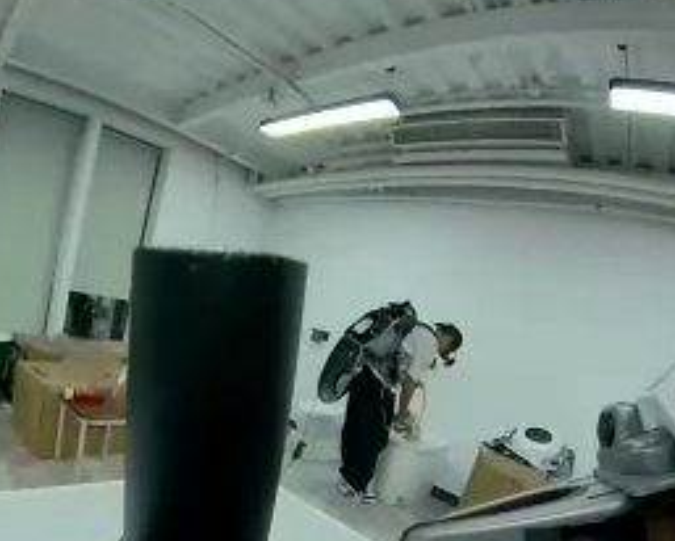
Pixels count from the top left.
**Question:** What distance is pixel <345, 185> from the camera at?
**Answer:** roughly 393 centimetres

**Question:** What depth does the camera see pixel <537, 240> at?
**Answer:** roughly 336 centimetres

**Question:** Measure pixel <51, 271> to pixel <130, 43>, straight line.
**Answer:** roughly 199 centimetres

